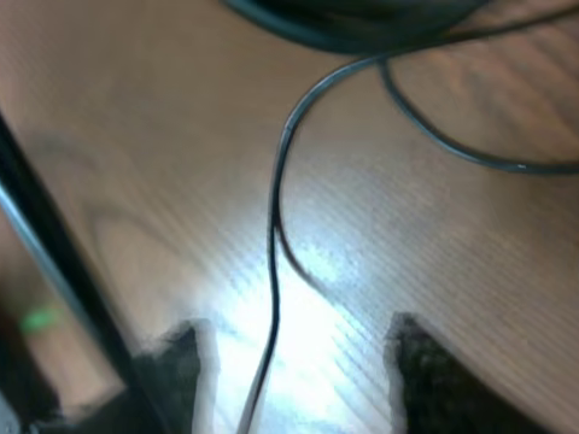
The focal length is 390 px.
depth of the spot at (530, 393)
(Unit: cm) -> 19.3 cm
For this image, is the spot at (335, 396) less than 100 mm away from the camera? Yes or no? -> No
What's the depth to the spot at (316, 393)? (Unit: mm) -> 241 mm
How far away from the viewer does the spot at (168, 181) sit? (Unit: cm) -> 27.8 cm
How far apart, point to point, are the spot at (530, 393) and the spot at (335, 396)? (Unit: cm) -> 10.3 cm
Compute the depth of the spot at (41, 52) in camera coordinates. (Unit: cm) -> 32.4 cm
